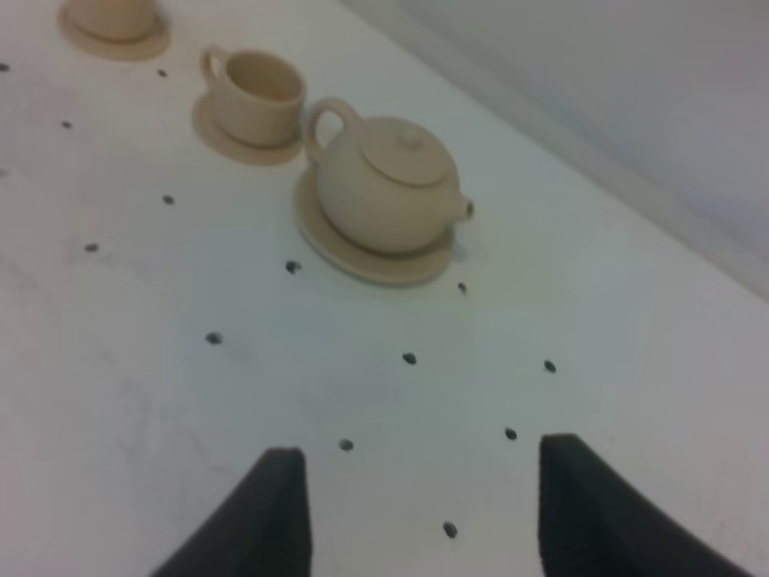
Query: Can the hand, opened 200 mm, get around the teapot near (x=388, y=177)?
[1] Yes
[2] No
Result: 1
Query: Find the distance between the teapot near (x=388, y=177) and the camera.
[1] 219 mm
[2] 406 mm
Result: 2
